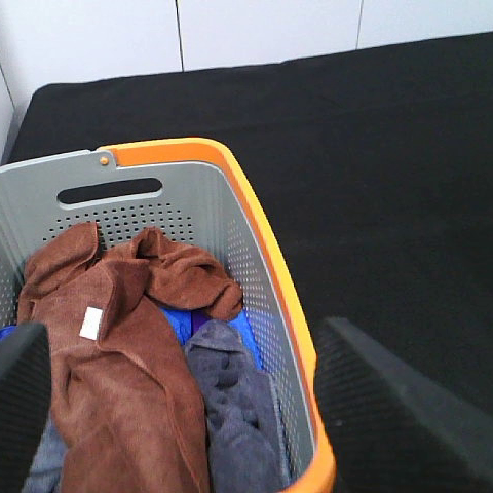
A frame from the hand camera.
Would a move to the left bring the gripper in line with the grey cloth at <240, 411>? True or false?
False
Across and up/down, how far is the towel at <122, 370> from where the TCP is pointing? I need it in meters. Reply in plain English.
The move is 0.044 m left and 0.186 m down.
Check the distance from my fingertips to the blue cloth at <178, 325>. I need it in meters. Reply in plain English.
Looks like 0.391 m.
I'm the arm. In my wrist camera, how far is the grey cloth at <240, 411> above or below where I'm pointing? I need it in meters. Reply in plain English.
It's 0.201 m down.
Along the approach axis only, how far from the fingertips to the grey cloth at <240, 411>? I need it in meters. Reply in plain English.
That'd be 0.213 m.
Estimate depth: the towel. I need it in meters. Reply in plain English.
That's 0.414 m.
